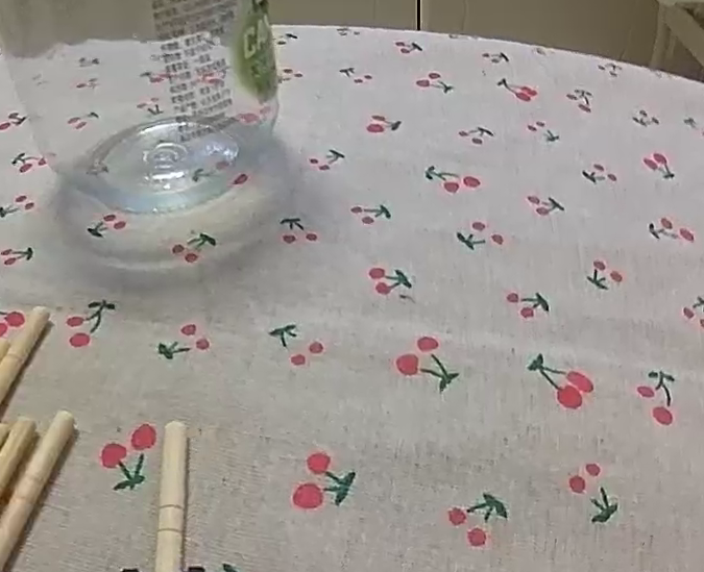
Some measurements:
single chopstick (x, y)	169,498
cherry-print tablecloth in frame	true
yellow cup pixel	not in view
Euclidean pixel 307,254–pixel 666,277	11.7 centimeters
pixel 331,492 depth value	13.6 centimeters
